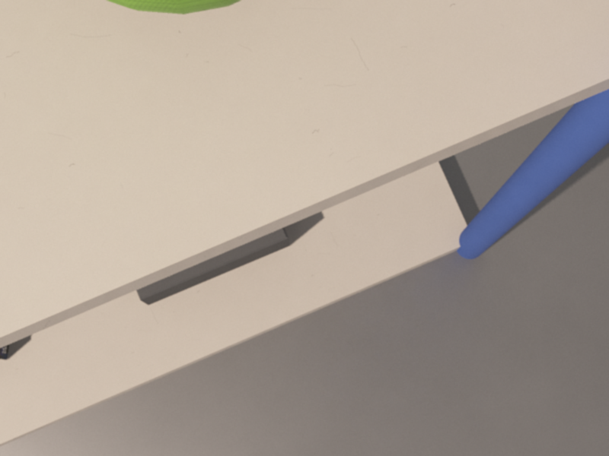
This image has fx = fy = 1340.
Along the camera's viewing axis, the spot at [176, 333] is fifty-eight centimetres out.
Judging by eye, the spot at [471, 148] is sixty-one centimetres from the camera.
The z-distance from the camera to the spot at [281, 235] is fifty-six centimetres.
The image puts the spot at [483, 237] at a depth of fifty-three centimetres.
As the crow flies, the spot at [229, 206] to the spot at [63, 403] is thirty-three centimetres.
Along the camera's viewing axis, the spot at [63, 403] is fifty-eight centimetres out.
